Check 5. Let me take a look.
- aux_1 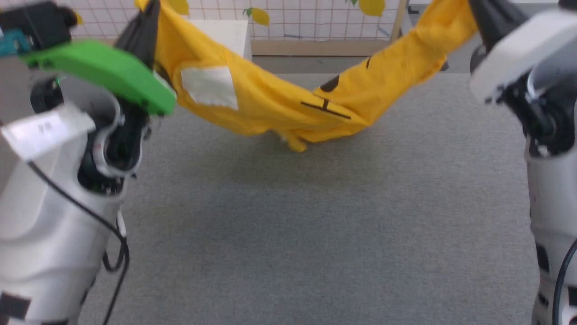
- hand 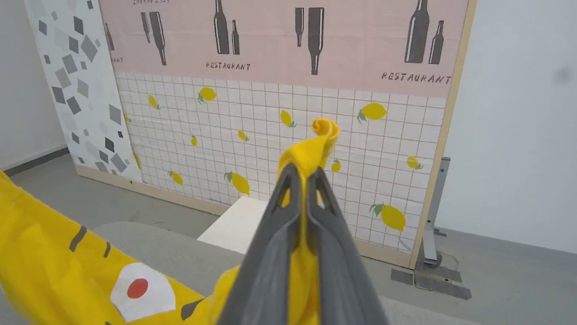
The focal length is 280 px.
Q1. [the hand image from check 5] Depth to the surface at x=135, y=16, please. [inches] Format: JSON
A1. {"result_in": 38.5}

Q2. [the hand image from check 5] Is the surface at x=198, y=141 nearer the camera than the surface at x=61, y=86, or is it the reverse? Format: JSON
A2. {"result": "surface at x=198, y=141"}

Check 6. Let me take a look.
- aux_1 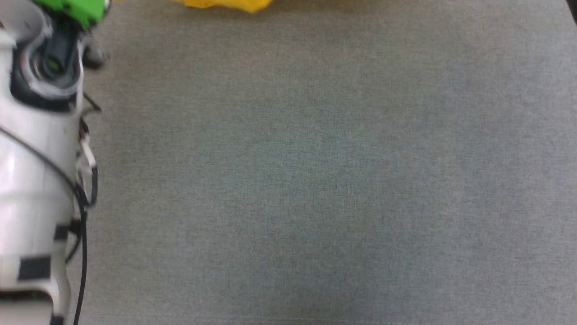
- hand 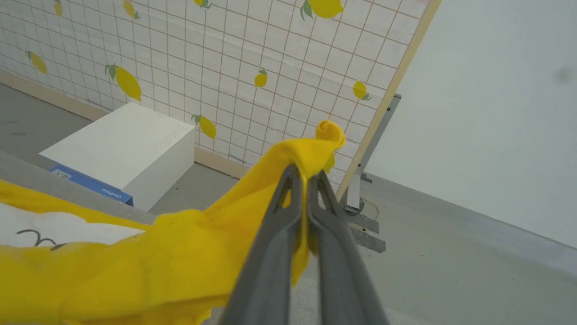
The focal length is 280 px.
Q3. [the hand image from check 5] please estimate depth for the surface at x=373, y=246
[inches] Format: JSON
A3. {"result_in": 39.7}

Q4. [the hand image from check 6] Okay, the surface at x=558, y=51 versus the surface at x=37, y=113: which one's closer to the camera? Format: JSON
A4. {"result": "surface at x=558, y=51"}

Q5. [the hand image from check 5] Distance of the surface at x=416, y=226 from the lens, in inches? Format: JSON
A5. {"result_in": 35.7}

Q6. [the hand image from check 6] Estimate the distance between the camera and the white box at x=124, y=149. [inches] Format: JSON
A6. {"result_in": 27.0}

